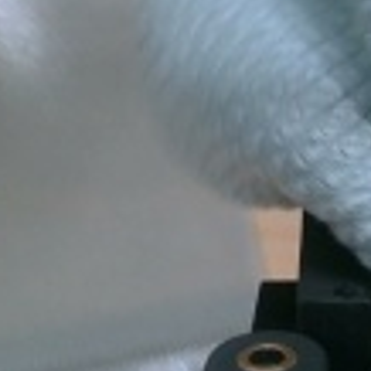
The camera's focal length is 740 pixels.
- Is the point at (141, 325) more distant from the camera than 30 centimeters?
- no
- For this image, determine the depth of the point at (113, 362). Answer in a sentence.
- The distance from the camera to the point at (113, 362) comes out to 19.3 centimeters.
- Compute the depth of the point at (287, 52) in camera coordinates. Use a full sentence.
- The z-distance from the camera to the point at (287, 52) is 9.2 centimeters.
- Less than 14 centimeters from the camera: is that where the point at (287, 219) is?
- no
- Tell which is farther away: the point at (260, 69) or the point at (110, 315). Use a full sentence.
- When the point at (260, 69) and the point at (110, 315) are compared by camera distance, the farther is the point at (110, 315).
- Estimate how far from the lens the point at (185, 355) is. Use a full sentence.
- From where the picture was taken, the point at (185, 355) is about 19.1 centimeters away.
